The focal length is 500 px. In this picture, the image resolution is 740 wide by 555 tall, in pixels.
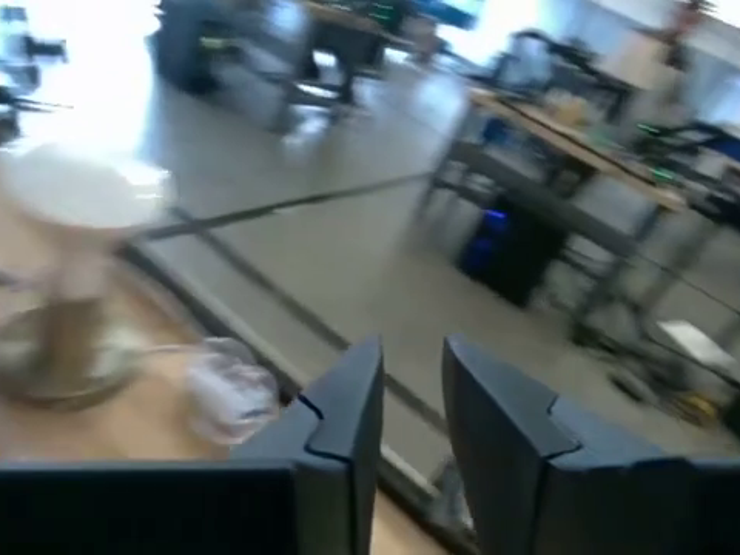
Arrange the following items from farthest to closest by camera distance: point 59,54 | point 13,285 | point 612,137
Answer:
point 612,137 → point 59,54 → point 13,285

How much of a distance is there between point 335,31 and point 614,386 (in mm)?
2847

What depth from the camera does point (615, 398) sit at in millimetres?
2352

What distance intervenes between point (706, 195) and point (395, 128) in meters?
2.596

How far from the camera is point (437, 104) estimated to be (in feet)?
15.405

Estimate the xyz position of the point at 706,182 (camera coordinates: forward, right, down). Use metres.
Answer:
(2.723, 1.857, -0.523)

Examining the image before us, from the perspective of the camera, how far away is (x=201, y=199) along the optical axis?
2305 mm

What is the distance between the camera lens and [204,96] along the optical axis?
133.15 inches

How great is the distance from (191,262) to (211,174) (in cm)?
78.7

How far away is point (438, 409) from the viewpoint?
1.801 meters

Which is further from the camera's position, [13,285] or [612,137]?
[612,137]

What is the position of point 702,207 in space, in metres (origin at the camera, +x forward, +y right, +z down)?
(2.656, 1.785, -0.377)

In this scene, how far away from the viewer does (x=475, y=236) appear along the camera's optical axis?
2.693m

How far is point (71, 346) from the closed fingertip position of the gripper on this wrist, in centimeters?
33.7

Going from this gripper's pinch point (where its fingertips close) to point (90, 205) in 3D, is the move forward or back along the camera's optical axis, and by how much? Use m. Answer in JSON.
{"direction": "forward", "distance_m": 0.173}

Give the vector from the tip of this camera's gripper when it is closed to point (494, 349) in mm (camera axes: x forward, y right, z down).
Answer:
(2167, 551, 307)

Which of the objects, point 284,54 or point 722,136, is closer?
point 722,136

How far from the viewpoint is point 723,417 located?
2.590m

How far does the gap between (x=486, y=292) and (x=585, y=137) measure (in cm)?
95.2

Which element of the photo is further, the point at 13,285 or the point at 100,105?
the point at 100,105

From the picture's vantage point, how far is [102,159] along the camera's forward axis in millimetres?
310

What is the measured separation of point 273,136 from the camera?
330.3cm

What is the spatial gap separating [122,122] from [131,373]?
2.650 metres

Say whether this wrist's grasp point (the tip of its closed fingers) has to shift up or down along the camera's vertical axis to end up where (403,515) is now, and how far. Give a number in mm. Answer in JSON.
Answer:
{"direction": "down", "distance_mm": 169}

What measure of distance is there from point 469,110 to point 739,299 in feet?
9.085

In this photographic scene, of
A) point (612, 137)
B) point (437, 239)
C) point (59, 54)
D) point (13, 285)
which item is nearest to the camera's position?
point (13, 285)

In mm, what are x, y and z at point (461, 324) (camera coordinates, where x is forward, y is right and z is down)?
(2327, 424, 217)
